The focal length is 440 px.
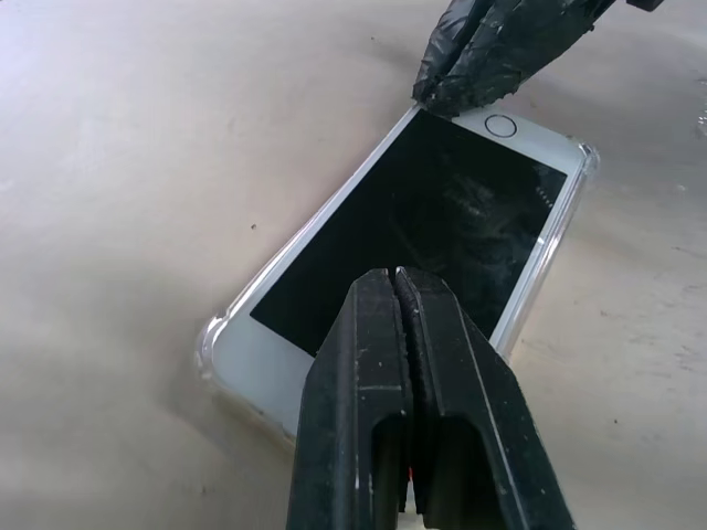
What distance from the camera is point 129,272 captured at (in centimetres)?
11.2

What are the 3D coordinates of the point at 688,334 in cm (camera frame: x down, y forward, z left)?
(1.9, 11.9, -9.3)

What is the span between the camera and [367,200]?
12.6 centimetres

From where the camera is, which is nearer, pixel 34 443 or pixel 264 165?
pixel 34 443

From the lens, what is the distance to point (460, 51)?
0.433ft

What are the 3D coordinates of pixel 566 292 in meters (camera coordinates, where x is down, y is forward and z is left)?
(0.007, 0.121, -0.059)

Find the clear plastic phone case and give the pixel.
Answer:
[207,350]

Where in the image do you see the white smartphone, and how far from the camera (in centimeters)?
(441, 237), 12.0 centimeters

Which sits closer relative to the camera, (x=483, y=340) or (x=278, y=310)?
(x=483, y=340)

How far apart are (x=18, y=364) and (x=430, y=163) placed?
120mm

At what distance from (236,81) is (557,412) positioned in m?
0.146

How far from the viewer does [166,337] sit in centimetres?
10.3

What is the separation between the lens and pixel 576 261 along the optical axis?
4.99 inches

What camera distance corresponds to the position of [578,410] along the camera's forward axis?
0.104m

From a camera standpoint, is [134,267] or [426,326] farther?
[134,267]

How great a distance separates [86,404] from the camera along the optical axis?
3.71 inches

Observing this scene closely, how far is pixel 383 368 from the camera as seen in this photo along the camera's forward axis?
62 mm

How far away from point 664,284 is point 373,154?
0.095 m

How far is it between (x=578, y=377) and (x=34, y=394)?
0.127 meters
